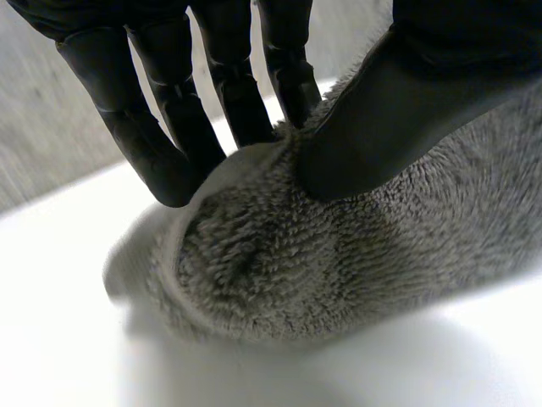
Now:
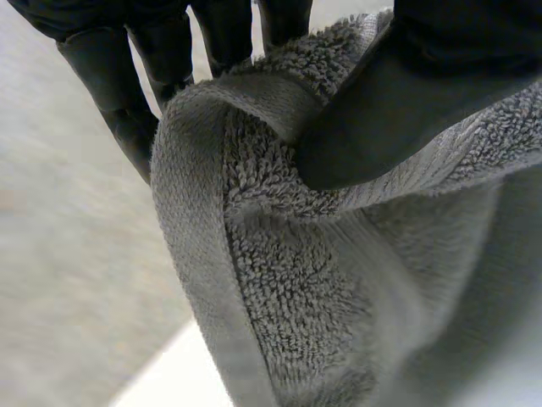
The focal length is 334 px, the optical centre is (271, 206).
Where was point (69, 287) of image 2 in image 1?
out of view
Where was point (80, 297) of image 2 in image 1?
out of view
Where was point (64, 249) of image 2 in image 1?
out of view
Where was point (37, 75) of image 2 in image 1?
out of view
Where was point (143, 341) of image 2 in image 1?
out of view
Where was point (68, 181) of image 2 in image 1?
out of view
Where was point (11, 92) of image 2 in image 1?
out of view
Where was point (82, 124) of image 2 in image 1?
out of view
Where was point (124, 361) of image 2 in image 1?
out of view
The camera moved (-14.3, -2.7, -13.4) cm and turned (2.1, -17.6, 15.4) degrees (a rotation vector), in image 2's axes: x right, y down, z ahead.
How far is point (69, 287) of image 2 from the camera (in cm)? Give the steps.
Same point in image 1: out of view, so can't triangulate
Estimated depth ≈ 60.7 cm
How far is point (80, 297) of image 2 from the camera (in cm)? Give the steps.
Same point in image 1: out of view, so can't triangulate
Estimated depth ≈ 61.3 cm
